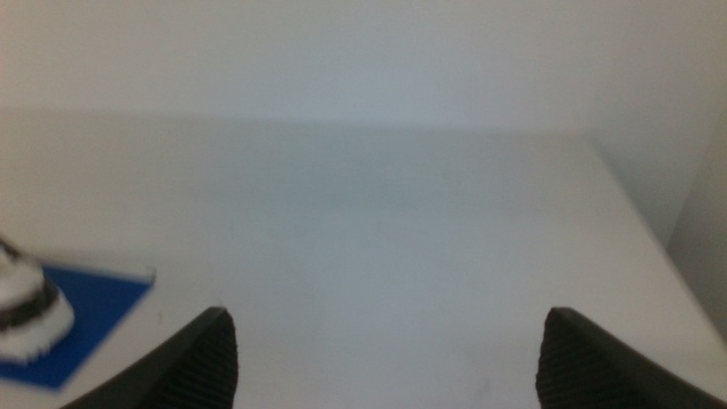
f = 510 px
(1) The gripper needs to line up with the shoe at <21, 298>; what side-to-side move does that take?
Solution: 21.2 centimeters left
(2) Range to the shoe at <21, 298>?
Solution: 30.8 centimeters
